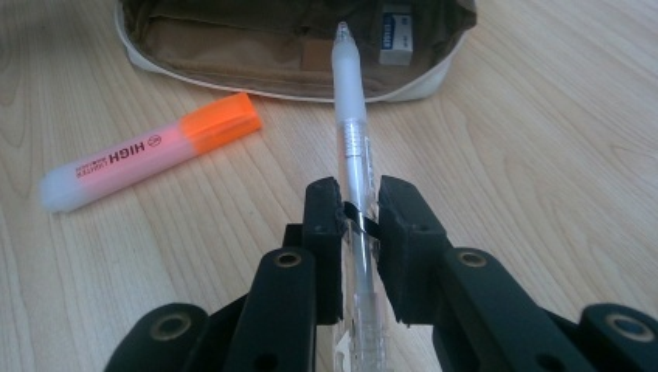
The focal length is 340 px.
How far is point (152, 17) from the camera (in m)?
0.225
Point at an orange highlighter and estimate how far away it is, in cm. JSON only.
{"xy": [86, 180], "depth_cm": 17.1}
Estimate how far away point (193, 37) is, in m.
0.217
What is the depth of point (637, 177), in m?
0.168
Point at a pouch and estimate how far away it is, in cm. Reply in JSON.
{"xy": [247, 45], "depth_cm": 21.2}
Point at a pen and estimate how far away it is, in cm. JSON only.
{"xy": [357, 183], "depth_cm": 9.2}
